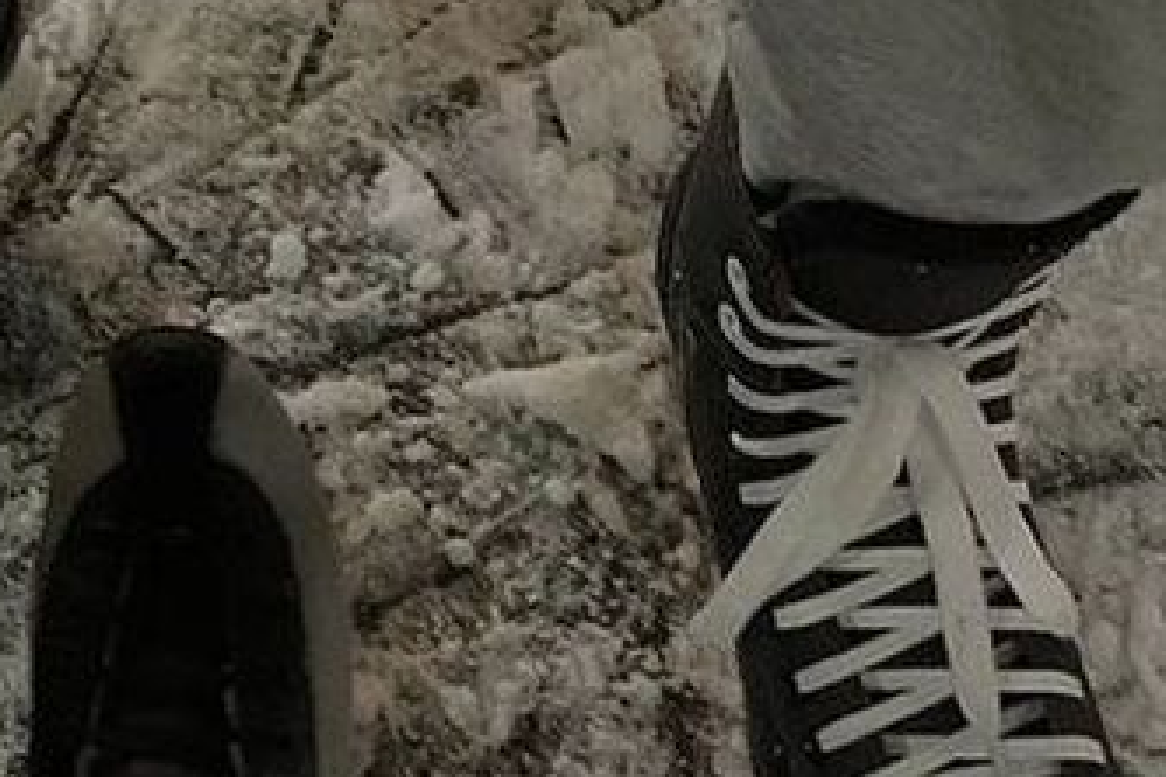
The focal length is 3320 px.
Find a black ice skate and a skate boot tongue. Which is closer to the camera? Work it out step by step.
Black ice skate: at (898, 607), depth ≈ 95.2 cm
Skate boot tongue: at (908, 260), depth ≈ 84.5 cm
Depths: 84.5 < 95.2
Answer: skate boot tongue
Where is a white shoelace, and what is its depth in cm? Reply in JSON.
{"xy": [901, 540], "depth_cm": 95.6}
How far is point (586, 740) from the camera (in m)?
1.005
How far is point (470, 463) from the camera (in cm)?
104.6
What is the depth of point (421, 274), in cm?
107.2
